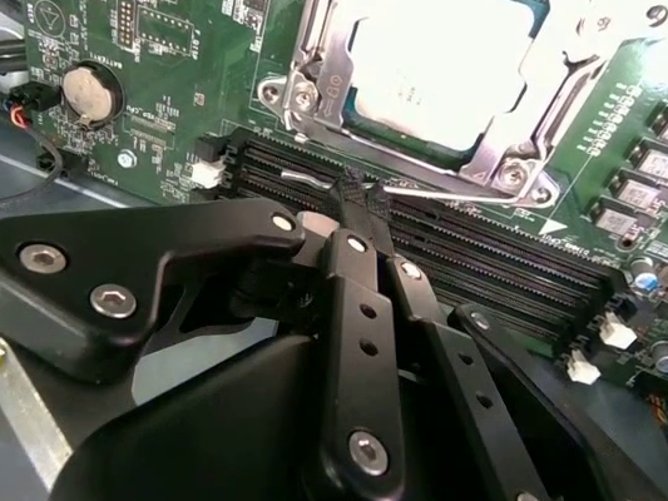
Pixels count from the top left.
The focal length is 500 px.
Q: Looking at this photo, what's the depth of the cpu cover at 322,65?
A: 15 cm
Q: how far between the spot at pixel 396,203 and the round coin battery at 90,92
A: 12 cm
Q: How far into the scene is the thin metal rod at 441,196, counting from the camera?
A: 17 cm
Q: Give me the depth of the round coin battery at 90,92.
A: 17 cm
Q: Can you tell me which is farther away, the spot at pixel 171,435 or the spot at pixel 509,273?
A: the spot at pixel 509,273
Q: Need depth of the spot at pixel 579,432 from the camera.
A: 9 cm
